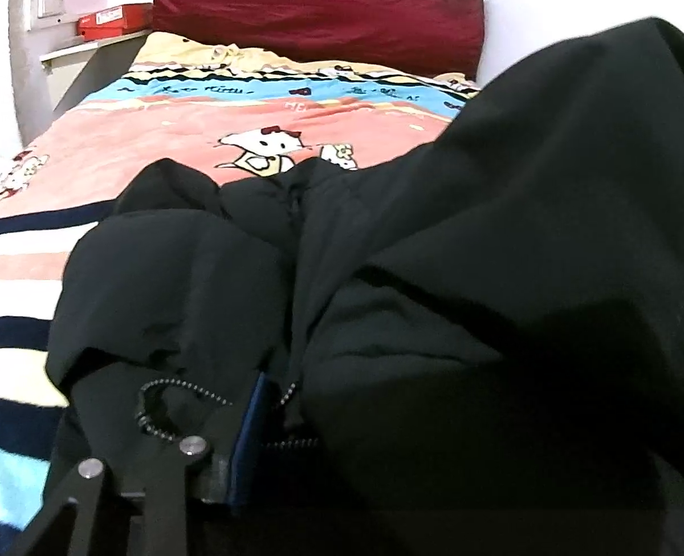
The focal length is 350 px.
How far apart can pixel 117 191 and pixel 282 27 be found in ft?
3.867

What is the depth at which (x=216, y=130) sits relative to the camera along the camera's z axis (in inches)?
21.44

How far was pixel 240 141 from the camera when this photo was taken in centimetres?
48.7

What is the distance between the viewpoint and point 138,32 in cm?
93.4

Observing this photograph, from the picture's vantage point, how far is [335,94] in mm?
853

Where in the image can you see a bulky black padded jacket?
[524, 246]

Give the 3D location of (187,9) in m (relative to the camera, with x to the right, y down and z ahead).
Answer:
(-0.579, -1.061, 0.967)

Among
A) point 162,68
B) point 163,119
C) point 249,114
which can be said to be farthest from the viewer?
point 162,68

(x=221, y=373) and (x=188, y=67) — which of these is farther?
(x=188, y=67)

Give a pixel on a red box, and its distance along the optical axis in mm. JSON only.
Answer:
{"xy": [113, 20], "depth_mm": 813}

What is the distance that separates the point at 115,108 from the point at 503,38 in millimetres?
1531

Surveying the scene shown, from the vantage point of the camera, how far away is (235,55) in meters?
1.066

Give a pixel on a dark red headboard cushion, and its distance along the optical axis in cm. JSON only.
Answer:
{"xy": [318, 12], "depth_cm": 109.2}

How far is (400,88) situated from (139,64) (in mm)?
941

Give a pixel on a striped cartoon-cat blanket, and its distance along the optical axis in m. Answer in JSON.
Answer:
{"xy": [267, 114], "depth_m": 0.645}

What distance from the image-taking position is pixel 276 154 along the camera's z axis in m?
0.466

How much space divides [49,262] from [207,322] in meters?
0.246

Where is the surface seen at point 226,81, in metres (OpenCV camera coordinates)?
(-0.329, -0.580, 0.868)

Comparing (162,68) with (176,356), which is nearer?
(176,356)

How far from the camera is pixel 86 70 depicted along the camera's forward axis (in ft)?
2.612

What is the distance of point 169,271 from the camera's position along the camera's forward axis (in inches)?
5.23
